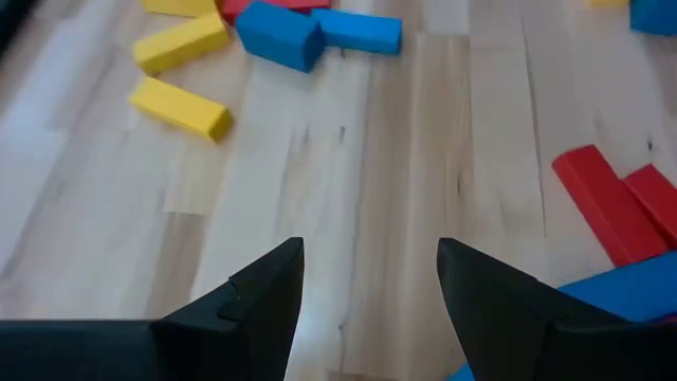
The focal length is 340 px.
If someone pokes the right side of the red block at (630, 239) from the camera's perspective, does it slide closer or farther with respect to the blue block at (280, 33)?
Closer
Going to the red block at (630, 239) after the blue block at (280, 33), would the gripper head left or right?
Right
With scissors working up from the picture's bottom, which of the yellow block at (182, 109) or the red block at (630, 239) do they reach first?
The red block
